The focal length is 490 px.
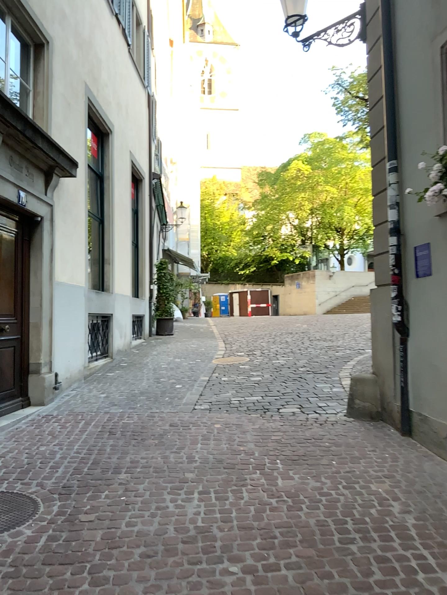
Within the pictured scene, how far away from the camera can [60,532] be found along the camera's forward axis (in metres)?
2.94

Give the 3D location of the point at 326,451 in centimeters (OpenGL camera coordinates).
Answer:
(88, -136, -421)

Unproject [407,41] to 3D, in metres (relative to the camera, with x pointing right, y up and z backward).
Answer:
(1.60, 2.17, -4.29)

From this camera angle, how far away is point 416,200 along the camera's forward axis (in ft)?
14.4

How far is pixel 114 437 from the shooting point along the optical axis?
4684 millimetres

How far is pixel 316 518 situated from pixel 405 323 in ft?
7.53

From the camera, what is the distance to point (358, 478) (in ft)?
11.8

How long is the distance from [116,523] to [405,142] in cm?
389

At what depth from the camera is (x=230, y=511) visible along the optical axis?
3.13 metres

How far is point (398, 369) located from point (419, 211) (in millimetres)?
1508

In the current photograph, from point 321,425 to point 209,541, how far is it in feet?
8.05

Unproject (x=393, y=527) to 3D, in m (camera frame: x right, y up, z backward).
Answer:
(0.99, -1.37, -2.87)

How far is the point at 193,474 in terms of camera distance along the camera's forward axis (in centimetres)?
376

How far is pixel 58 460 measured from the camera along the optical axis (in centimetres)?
411

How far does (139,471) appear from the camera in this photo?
384cm

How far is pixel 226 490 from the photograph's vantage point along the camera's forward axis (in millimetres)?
3449
